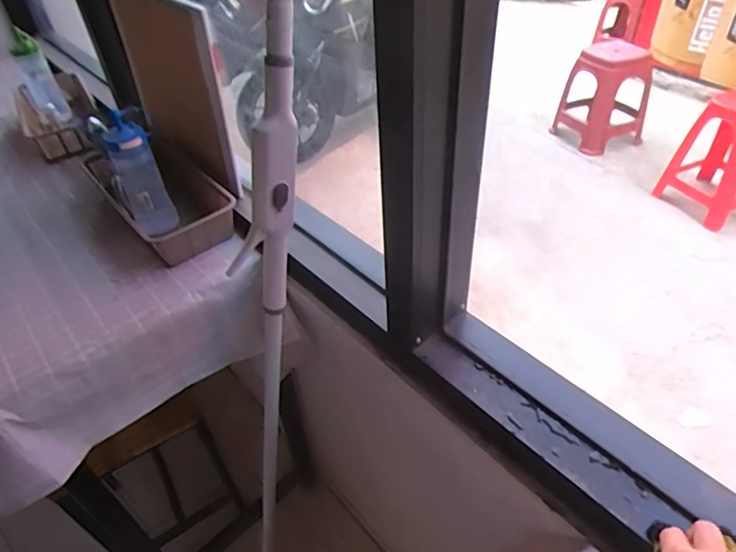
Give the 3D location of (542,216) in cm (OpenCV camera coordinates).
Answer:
(72.1, -24.4, 210.9)

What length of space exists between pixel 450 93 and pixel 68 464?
67.2 centimetres

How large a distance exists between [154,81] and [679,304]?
1.724 meters

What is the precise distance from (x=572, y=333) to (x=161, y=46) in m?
1.415

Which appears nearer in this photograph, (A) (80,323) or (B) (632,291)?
(A) (80,323)

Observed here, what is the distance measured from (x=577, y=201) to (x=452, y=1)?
6.462 feet

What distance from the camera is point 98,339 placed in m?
0.708

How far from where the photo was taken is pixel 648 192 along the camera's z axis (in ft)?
7.486

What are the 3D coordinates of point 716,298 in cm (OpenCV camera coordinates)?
(119.7, 7.8, 175.3)

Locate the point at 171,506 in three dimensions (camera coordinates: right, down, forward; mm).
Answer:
(-530, 623, 1381)

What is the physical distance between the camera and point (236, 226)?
2.755ft

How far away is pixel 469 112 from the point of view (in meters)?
0.448

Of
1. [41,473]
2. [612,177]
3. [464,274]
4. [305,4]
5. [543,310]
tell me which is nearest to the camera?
[464,274]

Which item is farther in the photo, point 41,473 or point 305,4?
point 305,4

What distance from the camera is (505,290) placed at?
1.852 metres

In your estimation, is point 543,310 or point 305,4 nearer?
point 543,310

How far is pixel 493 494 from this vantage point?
118.2cm

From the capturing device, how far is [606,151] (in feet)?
8.416

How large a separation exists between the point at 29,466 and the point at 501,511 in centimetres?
95.7

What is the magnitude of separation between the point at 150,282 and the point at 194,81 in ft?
1.727

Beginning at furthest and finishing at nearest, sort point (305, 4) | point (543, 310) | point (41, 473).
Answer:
point (305, 4) > point (543, 310) > point (41, 473)

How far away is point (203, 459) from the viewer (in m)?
1.382

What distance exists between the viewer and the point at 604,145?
8.389 feet
